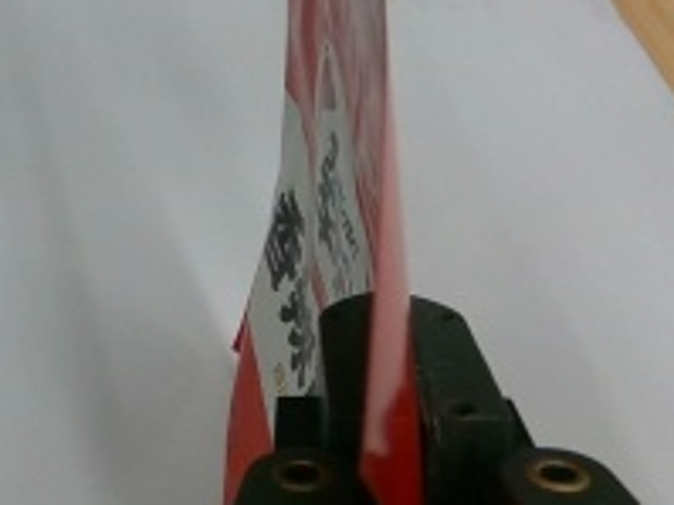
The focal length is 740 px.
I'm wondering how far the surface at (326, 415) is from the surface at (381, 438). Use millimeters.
Roughly 9 millimeters
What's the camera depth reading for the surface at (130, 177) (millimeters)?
Roughly 344 millimeters
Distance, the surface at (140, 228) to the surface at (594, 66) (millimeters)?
Roughly 296 millimeters
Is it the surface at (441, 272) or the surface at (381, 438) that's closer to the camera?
The surface at (381, 438)
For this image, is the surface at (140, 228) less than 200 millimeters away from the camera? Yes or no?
No
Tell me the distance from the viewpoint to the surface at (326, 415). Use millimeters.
Roughly 85 millimeters
